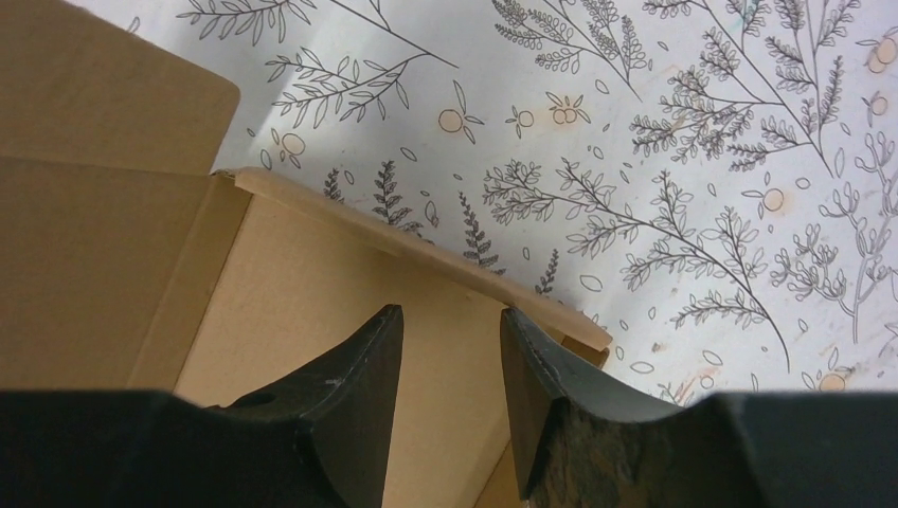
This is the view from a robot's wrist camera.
(1) Relative to the gripper, how far over to the left or right is the box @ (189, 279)?
Solution: The arm's lateral step to align the jaws with the box is 9 centimeters to the left.
(2) Advance the TCP 1.9 centimeters along its approach direction: would it remain short of the box?
Solution: no
